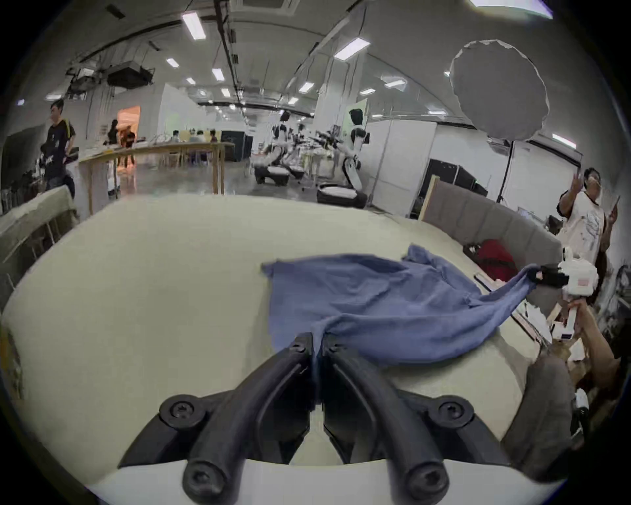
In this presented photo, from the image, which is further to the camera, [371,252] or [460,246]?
[460,246]

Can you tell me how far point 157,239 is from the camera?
1.272 feet

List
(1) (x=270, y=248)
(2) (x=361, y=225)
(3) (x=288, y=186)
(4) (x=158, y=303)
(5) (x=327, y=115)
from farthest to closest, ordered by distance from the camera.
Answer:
1. (5) (x=327, y=115)
2. (3) (x=288, y=186)
3. (2) (x=361, y=225)
4. (1) (x=270, y=248)
5. (4) (x=158, y=303)

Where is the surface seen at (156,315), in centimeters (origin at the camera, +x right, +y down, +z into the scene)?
(-24.7, 9.7, 21.1)

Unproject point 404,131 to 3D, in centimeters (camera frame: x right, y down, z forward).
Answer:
(149.5, -205.5, 248.7)

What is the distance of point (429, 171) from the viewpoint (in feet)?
12.123

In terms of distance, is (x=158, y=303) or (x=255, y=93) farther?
(x=255, y=93)

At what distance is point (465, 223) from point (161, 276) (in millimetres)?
1392

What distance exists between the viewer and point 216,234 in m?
0.483

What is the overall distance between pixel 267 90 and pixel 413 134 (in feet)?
20.826

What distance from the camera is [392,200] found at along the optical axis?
2.982 m

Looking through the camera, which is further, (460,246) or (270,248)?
(460,246)

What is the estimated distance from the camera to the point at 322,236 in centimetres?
61.1

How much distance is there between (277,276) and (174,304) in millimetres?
196

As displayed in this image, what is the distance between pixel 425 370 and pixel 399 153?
3.335 metres

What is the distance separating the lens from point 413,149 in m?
2.399

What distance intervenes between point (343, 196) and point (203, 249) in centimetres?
226.3

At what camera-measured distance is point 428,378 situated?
8.19 inches

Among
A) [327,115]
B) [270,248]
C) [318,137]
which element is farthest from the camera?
[327,115]

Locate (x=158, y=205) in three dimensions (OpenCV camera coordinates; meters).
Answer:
(-0.677, -0.205, 0.603)

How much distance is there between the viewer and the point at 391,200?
2994 mm

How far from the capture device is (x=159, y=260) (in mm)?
324

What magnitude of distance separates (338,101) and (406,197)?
13.723 ft
